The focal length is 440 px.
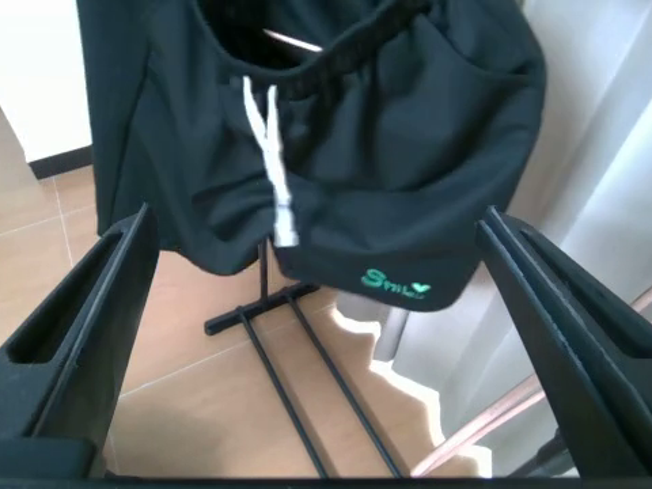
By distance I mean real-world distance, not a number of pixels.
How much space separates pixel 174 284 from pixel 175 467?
0.611m

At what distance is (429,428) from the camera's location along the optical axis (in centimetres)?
126.0

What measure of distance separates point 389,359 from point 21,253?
132.7cm

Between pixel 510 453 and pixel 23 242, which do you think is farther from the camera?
pixel 23 242

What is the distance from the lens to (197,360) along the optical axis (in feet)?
4.284

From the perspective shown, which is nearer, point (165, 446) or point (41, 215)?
point (165, 446)

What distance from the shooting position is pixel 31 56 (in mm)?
1464

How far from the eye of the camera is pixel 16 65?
1454mm

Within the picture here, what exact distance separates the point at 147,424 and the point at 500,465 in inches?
35.88

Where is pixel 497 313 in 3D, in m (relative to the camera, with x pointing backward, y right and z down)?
(-0.929, 0.351, 0.142)

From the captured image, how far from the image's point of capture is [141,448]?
3.637 feet

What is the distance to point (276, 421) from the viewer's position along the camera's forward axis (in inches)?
47.57

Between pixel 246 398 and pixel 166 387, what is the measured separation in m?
0.238

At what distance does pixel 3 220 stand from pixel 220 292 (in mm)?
908

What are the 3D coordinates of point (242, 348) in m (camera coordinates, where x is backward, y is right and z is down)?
(-1.354, -0.266, 0.329)

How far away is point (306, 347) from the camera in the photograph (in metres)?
1.402

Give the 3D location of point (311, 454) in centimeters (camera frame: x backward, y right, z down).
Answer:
(-115.4, -4.0, 56.0)

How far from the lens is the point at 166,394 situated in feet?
4.004

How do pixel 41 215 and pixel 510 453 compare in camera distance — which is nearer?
pixel 510 453

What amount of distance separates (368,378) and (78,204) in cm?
128.9

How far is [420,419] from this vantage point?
4.193ft
